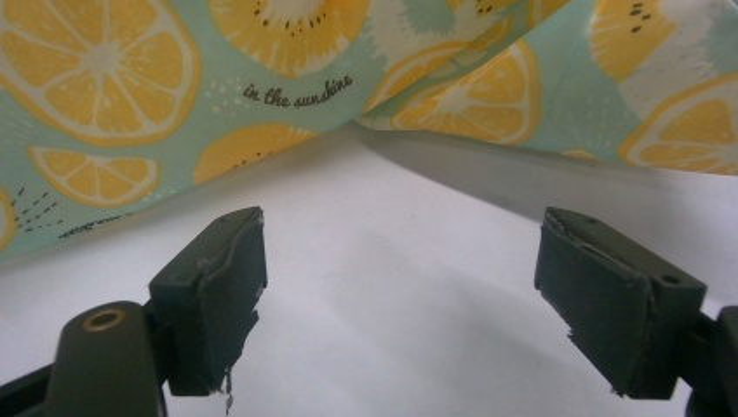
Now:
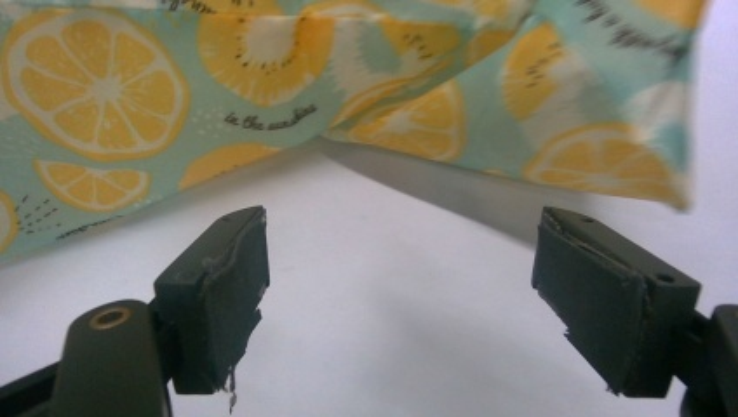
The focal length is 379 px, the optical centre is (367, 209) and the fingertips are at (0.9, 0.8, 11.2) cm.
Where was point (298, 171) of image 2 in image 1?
[330, 163]
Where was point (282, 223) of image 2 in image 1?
[316, 223]
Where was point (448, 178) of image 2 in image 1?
[509, 168]
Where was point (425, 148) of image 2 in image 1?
[488, 129]
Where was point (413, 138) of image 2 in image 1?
[473, 117]
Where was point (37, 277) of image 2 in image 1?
[42, 283]
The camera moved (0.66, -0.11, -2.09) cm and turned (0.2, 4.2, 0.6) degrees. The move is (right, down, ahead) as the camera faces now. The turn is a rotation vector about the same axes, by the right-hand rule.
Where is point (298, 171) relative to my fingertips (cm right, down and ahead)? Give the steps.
Same point in image 1: (330, 163)
Lens distortion: small
Without the rotation = (330, 163) rotated by (-0.2, -4.2, -0.6) degrees = (301, 164)
Shift in y = 164 − 171 = -7 px, too small to triangulate
Depth ≈ 19.3 cm
Right of the camera = (x − centre x) × depth ÷ focal length = (298 − 367) × 19.3 ÷ 379 = -3.5 cm
Down from the camera = (y − centre y) × depth ÷ focal length = (171 − 209) × 19.3 ÷ 379 = -1.9 cm
From the fingertips = (right, down, depth) − fingertips = (-3.5, -1.9, 19.3) − (0.9, 0.8, 11.2) = (-4.4, -2.7, 8.1) cm
Is that point where the fingertips would close? no
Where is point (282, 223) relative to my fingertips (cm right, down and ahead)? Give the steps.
Same point in image 1: (316, 223)
Lens distortion: small
Without the rotation = (316, 223) rotated by (-0.2, -4.2, -0.6) degrees = (288, 225)
Shift in x = 288 − 282 = 6 px, too small to triangulate
Depth ≈ 17.7 cm
Right of the camera = (x − centre x) × depth ÷ focal length = (282 − 367) × 17.7 ÷ 379 = -4.0 cm
Down from the camera = (y − centre y) × depth ÷ focal length = (223 − 209) × 17.7 ÷ 379 = 0.7 cm
From the fingertips = (right, down, depth) − fingertips = (-4.0, 0.7, 17.7) − (0.9, 0.8, 11.2) = (-4.9, -0.1, 6.5) cm
Is that point where the fingertips would close? no
